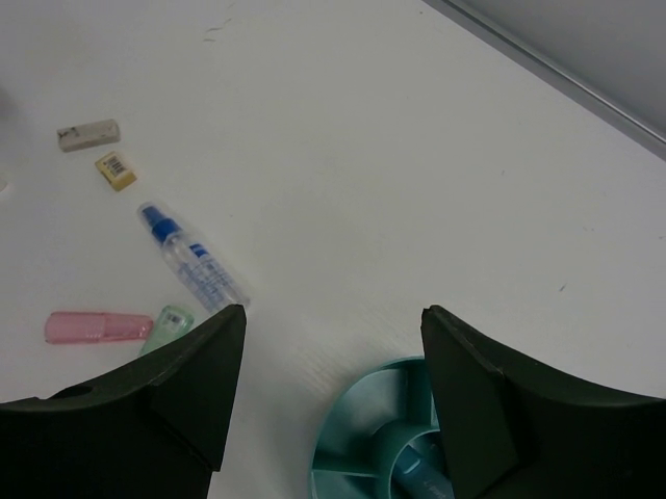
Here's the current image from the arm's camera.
**Question:** what depth is point <636, 210> at
In meters, please.
**Answer:** 0.434 m

**Question:** Is point <122, 77> farther from the camera than point <275, 281>, or is it the other way around?
**Answer:** point <122, 77>

**Question:** Is point <212, 462> or is point <22, 301> the farther one from the camera?
**Answer:** point <22, 301>

